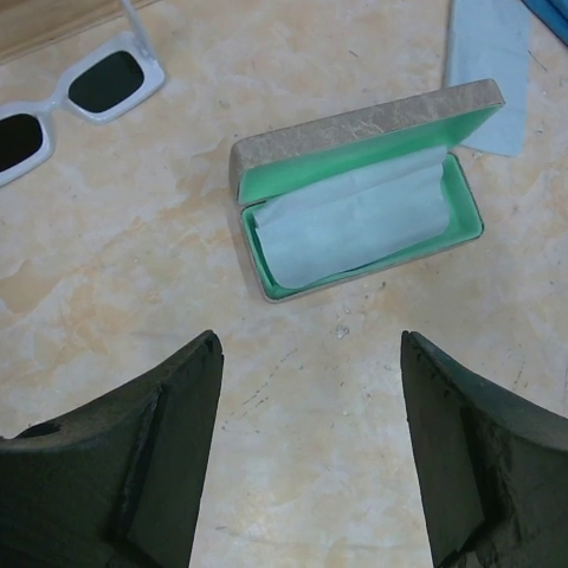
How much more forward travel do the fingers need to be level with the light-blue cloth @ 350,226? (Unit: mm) That'd be 151 mm.
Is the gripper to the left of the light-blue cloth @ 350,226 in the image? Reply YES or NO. YES
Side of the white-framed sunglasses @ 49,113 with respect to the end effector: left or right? Left, that's it.
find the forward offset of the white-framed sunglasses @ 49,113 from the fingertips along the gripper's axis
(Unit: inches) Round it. 8 in forward.
